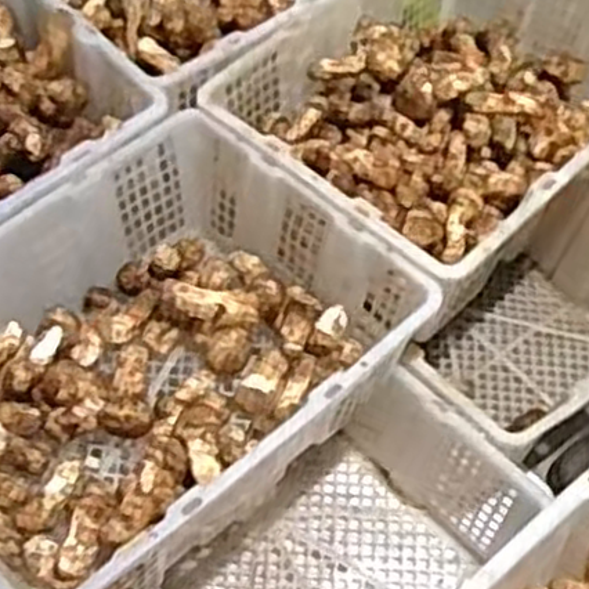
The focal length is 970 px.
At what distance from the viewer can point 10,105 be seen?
1.07 m

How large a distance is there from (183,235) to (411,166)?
0.27 meters

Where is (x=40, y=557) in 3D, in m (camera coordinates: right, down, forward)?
(-0.238, 0.247, 0.878)

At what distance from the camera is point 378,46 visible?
113.4 centimetres

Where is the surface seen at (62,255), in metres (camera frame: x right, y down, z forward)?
(-0.248, -0.042, 1.022)

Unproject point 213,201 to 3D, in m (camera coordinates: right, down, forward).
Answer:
(-0.096, -0.108, 1.139)

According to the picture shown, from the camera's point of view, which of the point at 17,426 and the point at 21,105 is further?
the point at 21,105

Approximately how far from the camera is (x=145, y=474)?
2.947 feet

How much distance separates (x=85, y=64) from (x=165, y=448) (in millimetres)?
494

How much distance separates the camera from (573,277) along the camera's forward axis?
4.307 ft

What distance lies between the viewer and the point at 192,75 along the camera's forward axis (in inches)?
43.69

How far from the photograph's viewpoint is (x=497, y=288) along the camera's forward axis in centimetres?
132.8

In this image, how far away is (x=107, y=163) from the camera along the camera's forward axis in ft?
3.31

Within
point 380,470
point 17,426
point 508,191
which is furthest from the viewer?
point 380,470

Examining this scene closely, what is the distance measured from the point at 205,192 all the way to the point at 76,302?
19.8 cm

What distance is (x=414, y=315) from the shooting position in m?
0.91

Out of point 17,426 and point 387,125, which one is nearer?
point 17,426

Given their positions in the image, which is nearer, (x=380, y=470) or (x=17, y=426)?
(x=17, y=426)

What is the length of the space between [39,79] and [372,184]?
400 millimetres

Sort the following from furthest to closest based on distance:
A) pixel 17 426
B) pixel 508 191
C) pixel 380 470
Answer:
pixel 380 470
pixel 508 191
pixel 17 426

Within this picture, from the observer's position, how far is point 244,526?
1.11m

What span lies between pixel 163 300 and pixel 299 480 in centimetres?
30.0
